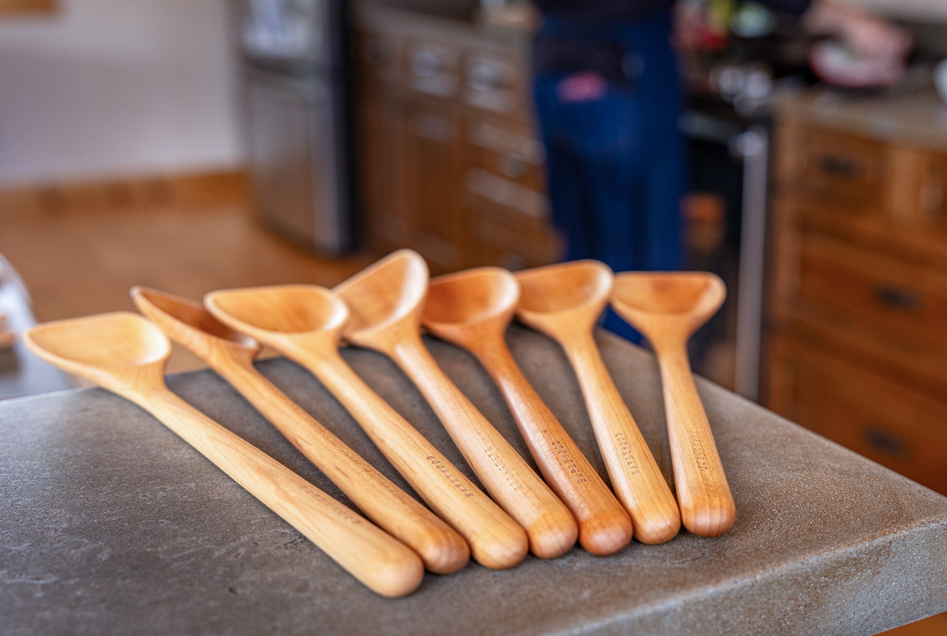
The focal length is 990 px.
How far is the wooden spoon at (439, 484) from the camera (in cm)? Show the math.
Edges: (228, 289), (521, 561)
Actual size across the line of sight ≈ 23.9 cm
Size in pixels = √((521 − 228)² + (561 − 289)²) = 400 px
Distance = focal length × actual size ÷ size in pixels = 990 × 23.9 ÷ 400 = 59.2 cm
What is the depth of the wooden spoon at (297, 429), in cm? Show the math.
Edges: (152, 289), (462, 567)
Actual size across the line of sight ≈ 23.5 cm
Size in pixels = √((462 − 152)² + (567 − 289)²) = 416 px
Distance = focal length × actual size ÷ size in pixels = 990 × 23.5 ÷ 416 = 55.9 cm
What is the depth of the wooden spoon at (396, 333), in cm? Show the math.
Edges: (374, 263), (547, 557)
Actual size across the line of sight ≈ 20.9 cm
Size in pixels = √((547 − 374)² + (557 − 263)²) = 341 px
Distance = focal length × actual size ÷ size in pixels = 990 × 20.9 ÷ 341 = 60.7 cm
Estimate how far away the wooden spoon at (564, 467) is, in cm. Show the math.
Edges: (444, 275), (631, 538)
Actual size across the line of sight ≈ 20.1 cm
Size in pixels = √((631 − 444)² + (538 − 275)²) = 323 px
Distance = focal length × actual size ÷ size in pixels = 990 × 20.1 ÷ 323 = 61.6 cm
